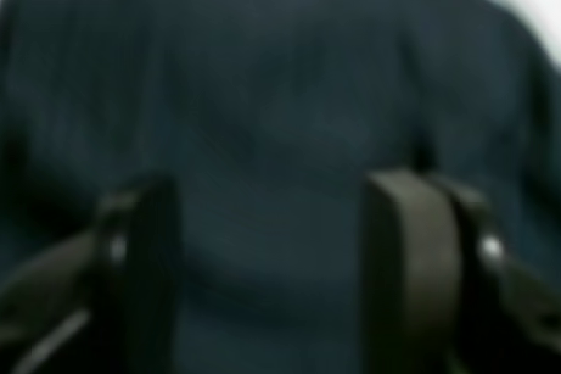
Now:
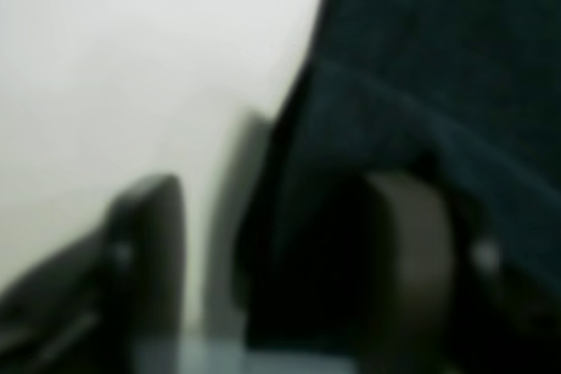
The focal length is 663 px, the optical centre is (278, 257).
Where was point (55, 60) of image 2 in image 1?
out of view
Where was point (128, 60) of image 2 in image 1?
out of view
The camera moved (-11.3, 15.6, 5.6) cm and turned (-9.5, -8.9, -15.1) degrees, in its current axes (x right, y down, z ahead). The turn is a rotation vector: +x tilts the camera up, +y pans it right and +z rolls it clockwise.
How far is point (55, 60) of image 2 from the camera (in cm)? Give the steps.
In image 1: out of view, so can't triangulate
Estimated depth: about 10.6 cm
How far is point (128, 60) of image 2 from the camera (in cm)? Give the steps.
In image 1: out of view, so can't triangulate
Estimated depth: about 11.1 cm
